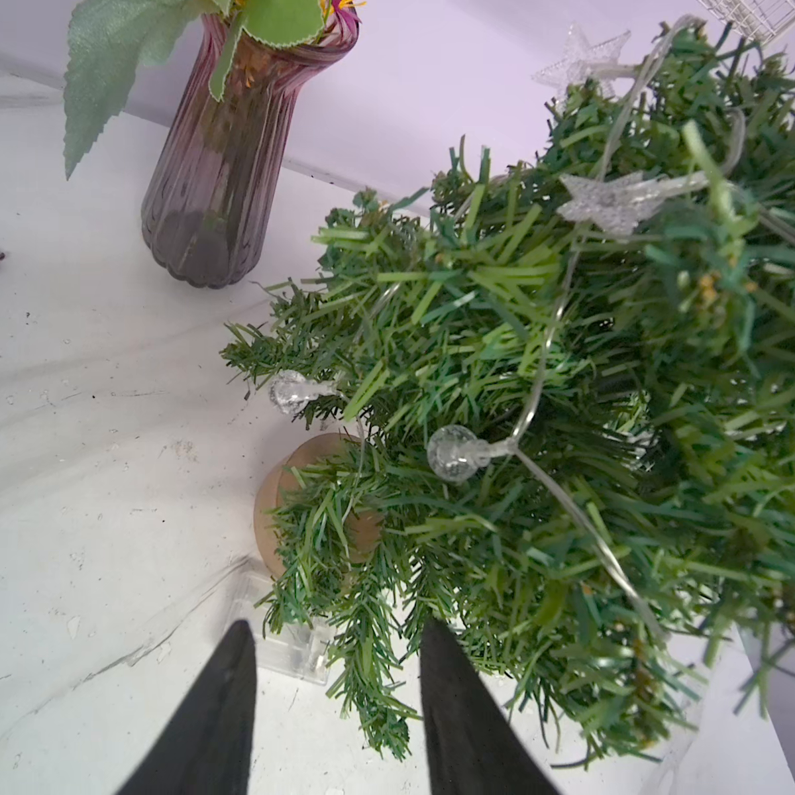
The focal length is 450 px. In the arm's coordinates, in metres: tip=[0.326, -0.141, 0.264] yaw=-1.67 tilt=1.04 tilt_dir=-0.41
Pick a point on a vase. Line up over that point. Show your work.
Vase: pixel (212, 189)
Spot straight below the gripper: (167, 648)
Error right in the image ≈ -0.033 m (measured parallel to the ground, though from here the point appears right of the landing spot)
Error up in the image ≈ 0.266 m
Image right, in the arm's axes = (cos(yaw), sin(yaw)) = (cos(-1.67), sin(-1.67)) = (-0.099, -0.995)
Image up, in the arm's axes = (-sin(yaw), cos(yaw)) = (0.995, -0.099)
Move = error right × image right + error up × image up = -0.033 × (-0.099, -0.995) + 0.266 × (0.995, -0.099) = (0.268, 0.007) m
Goal = tip + move = (0.326, -0.141) + (0.268, 0.007) = (0.594, -0.134) m
Distance to move = √(0.268² + 0.007²) = 0.268 m
Lined up before moving (within 0.02 m)? 0.268 ≥ 0.02, so no
